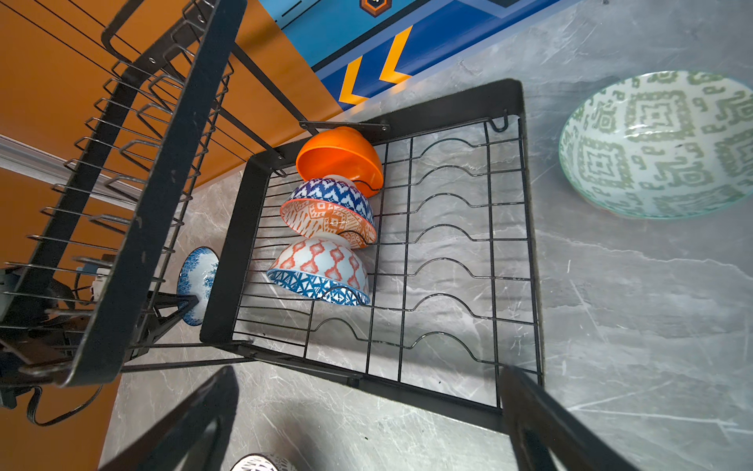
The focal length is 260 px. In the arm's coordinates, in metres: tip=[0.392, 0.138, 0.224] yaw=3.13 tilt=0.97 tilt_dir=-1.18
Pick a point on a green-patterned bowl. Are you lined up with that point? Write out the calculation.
Green-patterned bowl: pixel (657, 139)
Where the gripper would land, going straight down: (469, 357)
Error right in the image ≈ 0.187 m
Error up in the image ≈ 0.165 m
Image right, in the arm's axes = (cos(yaw), sin(yaw)) = (cos(3.13), sin(3.13)) = (-1.000, 0.012)
Image up, in the arm's axes = (-sin(yaw), cos(yaw)) = (-0.012, -1.000)
Move = error right × image right + error up × image up = 0.187 × (-1.000, 0.012) + 0.165 × (-0.012, -1.000) = (-0.189, -0.163) m
New position = tip + move = (0.392, 0.138) + (-0.189, -0.163) = (0.203, -0.025) m
Distance to move = √((-0.189)² + (-0.163)²) = 0.250 m
Lined up (within 0.02 m)? 0.250 ≥ 0.02, so no
